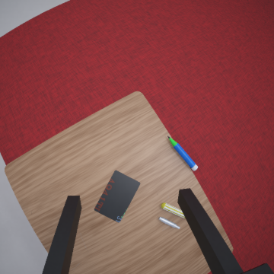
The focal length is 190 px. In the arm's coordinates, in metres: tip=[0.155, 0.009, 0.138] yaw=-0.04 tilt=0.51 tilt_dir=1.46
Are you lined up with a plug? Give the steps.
Plug: at (168, 222)
Where the gripper would land: (117, 187)
Error right in the image ≈ 0.090 m
Error up in the image ≈ -0.074 m
Image right, in the arm's axes = (cos(yaw), sin(yaw)) = (cos(-0.04), sin(-0.04)) = (0.999, -0.040)
Image up, in the arm's axes = (-sin(yaw), cos(yaw)) = (0.040, 0.999)
Move = error right × image right + error up × image up = 0.090 × (0.999, -0.040) + (-0.074) × (0.040, 0.999) = (0.087, -0.078) m
Target = tip + move = (0.155, 0.009) + (0.087, -0.078) = (0.242, -0.069) m
Length of the move = √(0.087² + (-0.078)²) = 0.117 m
Lined up (within 0.02 m)? 0.117 ≥ 0.02, so no
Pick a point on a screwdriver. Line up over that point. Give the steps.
Screwdriver: at (173, 209)
Where the gripper would land: (117, 187)
Error right in the image ≈ 0.100 m
Error up in the image ≈ -0.050 m
Image right, in the arm's axes = (cos(yaw), sin(yaw)) = (cos(-0.04), sin(-0.04)) = (0.999, -0.040)
Image up, in the arm's axes = (-sin(yaw), cos(yaw)) = (0.040, 0.999)
Move = error right × image right + error up × image up = 0.100 × (0.999, -0.040) + (-0.050) × (0.040, 0.999) = (0.098, -0.054) m
Target = tip + move = (0.155, 0.009) + (0.098, -0.054) = (0.253, -0.045) m
Length of the move = √(0.098² + (-0.054)²) = 0.112 m
Lined up before moving (within 0.02 m)? 0.112 ≥ 0.02, so no
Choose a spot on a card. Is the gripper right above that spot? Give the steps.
Card: at (117, 196)
Where the gripper would land: (117, 187)
Error right in the image ≈ -0.001 m
Error up in the image ≈ -0.017 m
Image right, in the arm's axes = (cos(yaw), sin(yaw)) = (cos(-0.04), sin(-0.04)) = (0.999, -0.040)
Image up, in the arm's axes = (-sin(yaw), cos(yaw)) = (0.040, 0.999)
Move = error right × image right + error up × image up = -0.001 × (0.999, -0.040) + (-0.017) × (0.040, 0.999) = (-0.002, -0.017) m
Target = tip + move = (0.155, 0.009) + (-0.002, -0.017) = (0.153, -0.008) m
Length of the move = √((-0.002)² + (-0.017)²) = 0.017 m
Lined up (within 0.02 m)? 0.017 < 0.02, so yes
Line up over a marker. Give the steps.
Marker: at (183, 154)
Where the gripper would land: (117, 187)
Error right in the image ≈ 0.129 m
Error up in the image ≈ 0.052 m
Image right, in the arm's axes = (cos(yaw), sin(yaw)) = (cos(-0.04), sin(-0.04)) = (0.999, -0.040)
Image up, in the arm's axes = (-sin(yaw), cos(yaw)) = (0.040, 0.999)
Move = error right × image right + error up × image up = 0.129 × (0.999, -0.040) + 0.052 × (0.040, 0.999) = (0.131, 0.047) m
Target = tip + move = (0.155, 0.009) + (0.131, 0.047) = (0.286, 0.056) m
Length of the move = √(0.131² + 0.047²) = 0.139 m
Lined up before moving (within 0.02 m)? 0.139 ≥ 0.02, so no
